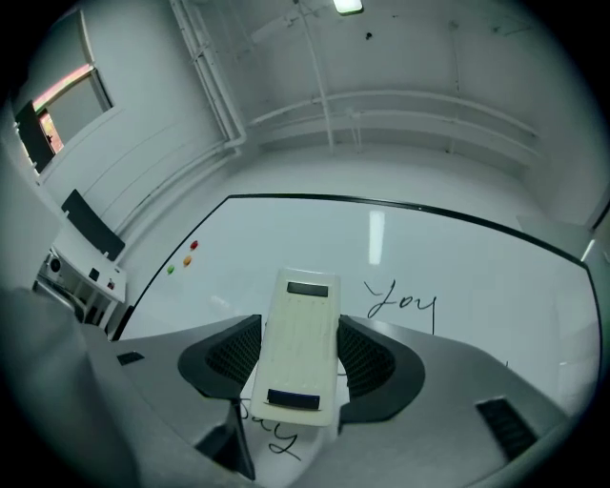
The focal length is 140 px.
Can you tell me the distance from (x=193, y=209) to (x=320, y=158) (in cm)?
160.3

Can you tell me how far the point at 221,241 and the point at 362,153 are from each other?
1.591 m

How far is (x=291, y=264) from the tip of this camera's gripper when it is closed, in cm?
12.6

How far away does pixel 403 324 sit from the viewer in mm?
129

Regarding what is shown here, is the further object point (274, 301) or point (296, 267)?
point (296, 267)

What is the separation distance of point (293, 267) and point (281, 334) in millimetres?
142

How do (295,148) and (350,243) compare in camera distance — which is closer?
(350,243)

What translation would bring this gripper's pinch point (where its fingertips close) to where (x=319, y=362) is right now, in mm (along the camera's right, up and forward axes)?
(17, -22, -30)

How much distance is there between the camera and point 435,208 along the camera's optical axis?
8.29 inches

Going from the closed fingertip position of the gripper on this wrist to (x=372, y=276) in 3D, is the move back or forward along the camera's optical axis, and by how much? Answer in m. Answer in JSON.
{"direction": "forward", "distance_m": 0.071}

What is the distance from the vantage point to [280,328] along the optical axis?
8.7 centimetres

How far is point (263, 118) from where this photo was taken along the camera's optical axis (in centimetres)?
137.1

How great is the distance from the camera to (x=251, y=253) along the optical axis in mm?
277

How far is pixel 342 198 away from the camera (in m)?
0.304

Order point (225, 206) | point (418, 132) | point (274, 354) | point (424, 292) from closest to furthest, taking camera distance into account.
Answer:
1. point (274, 354)
2. point (424, 292)
3. point (225, 206)
4. point (418, 132)

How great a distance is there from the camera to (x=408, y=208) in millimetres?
231

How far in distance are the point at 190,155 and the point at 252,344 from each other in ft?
6.954

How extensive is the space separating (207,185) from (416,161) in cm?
239.0

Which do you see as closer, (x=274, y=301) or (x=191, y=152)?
(x=274, y=301)

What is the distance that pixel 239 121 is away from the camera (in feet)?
4.399

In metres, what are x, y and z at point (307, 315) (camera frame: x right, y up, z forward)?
(0.002, -0.048, 0.092)

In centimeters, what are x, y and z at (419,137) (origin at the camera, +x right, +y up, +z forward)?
(134.1, 124.2, 117.0)

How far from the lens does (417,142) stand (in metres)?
1.223

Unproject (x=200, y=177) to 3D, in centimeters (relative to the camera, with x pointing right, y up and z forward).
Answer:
(-128.9, 84.1, 148.7)

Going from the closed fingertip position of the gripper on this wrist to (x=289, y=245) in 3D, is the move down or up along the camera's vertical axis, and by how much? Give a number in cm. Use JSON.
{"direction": "up", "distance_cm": 5.2}

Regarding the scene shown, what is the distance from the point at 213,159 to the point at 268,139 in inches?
34.80

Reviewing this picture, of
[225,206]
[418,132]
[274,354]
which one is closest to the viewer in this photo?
[274,354]
